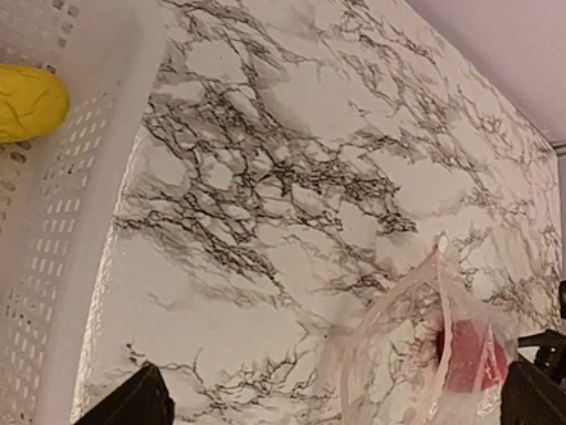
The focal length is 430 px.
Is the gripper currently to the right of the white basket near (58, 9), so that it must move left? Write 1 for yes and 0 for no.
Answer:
1
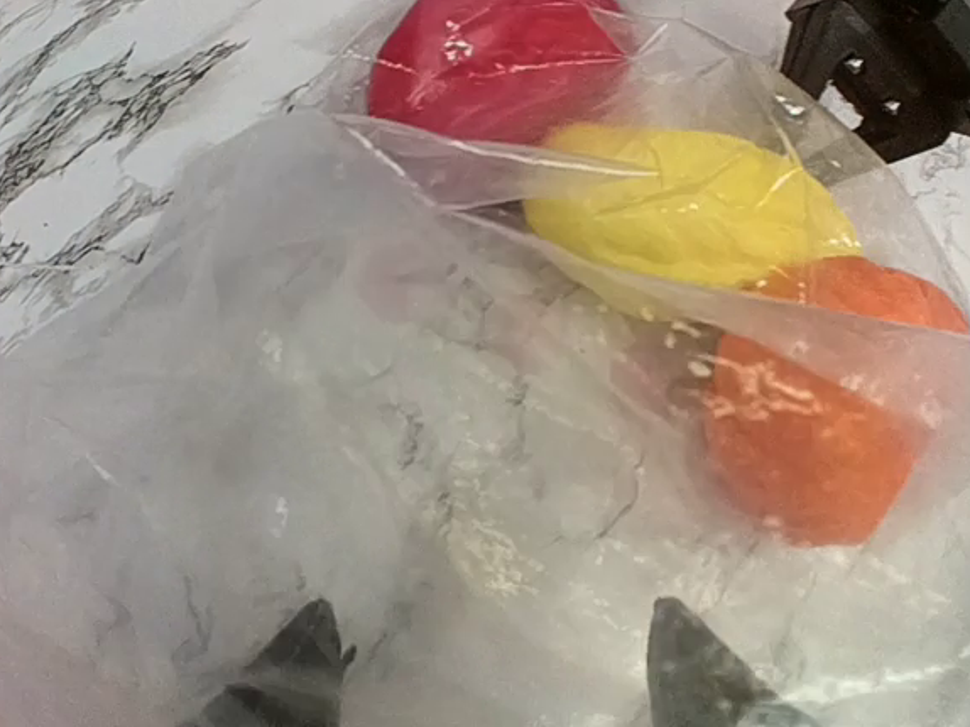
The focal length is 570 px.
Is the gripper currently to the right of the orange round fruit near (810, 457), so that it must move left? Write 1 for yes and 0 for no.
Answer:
0
